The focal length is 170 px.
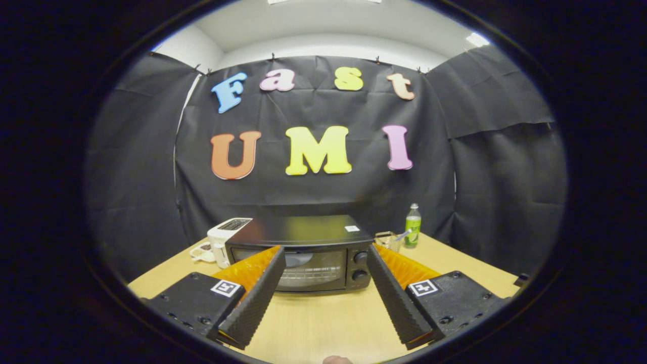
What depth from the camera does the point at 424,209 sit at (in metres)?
0.845

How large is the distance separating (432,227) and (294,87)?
4.345ft

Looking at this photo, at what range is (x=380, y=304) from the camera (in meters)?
0.281

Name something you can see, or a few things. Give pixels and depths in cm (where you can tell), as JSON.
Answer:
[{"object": "toaster oven", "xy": [303, 253], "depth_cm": 29.6}, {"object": "wooden table", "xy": [323, 323]}]

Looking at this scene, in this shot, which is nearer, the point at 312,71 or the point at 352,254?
the point at 352,254

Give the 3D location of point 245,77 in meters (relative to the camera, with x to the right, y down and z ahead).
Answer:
(-0.594, -0.922, 0.814)

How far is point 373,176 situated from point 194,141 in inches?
43.22

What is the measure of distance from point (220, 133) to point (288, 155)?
0.478 meters

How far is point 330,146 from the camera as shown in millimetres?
858

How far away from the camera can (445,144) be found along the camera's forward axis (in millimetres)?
851

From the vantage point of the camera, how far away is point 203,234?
72.5 centimetres

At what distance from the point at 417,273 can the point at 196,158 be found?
3.560 feet

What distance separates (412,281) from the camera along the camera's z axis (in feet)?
0.246

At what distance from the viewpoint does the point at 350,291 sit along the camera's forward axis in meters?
0.346

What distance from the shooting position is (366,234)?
345mm

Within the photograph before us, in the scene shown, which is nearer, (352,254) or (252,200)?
(352,254)

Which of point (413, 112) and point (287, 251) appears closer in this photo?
point (287, 251)

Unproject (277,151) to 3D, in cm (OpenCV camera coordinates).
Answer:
(-26.4, -22.4, 82.7)
